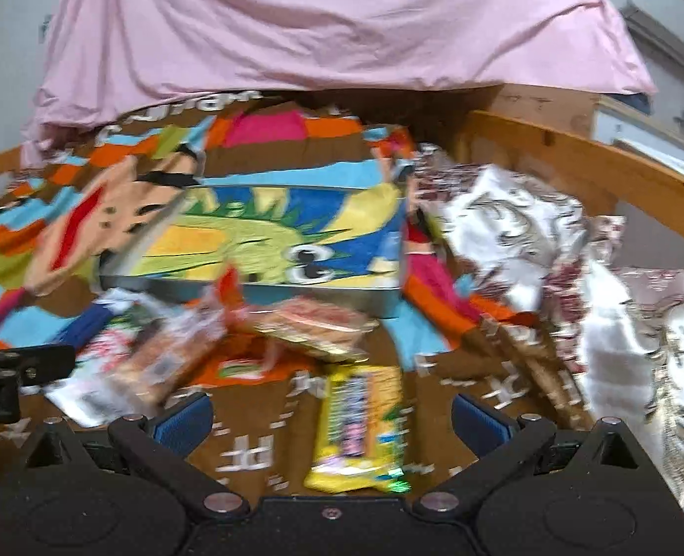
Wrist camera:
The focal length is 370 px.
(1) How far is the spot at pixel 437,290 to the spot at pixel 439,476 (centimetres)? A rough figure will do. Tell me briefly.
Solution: About 21 centimeters, straight-line.
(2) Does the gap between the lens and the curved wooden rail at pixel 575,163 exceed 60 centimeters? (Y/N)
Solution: N
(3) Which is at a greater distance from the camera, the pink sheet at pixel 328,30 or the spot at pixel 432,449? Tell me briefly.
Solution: I think the pink sheet at pixel 328,30.
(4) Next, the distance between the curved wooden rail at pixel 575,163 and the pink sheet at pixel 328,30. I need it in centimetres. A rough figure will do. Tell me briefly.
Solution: roughly 53 centimeters
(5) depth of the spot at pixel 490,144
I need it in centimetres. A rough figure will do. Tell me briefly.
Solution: The camera is 64 centimeters from the spot at pixel 490,144.
